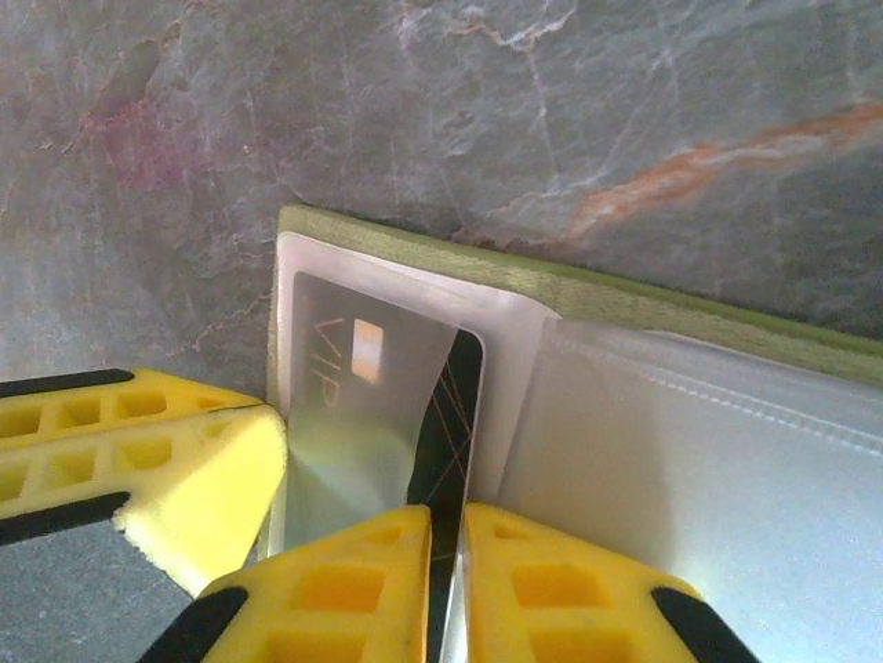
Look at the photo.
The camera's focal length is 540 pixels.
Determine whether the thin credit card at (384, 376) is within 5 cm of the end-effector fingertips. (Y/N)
Y

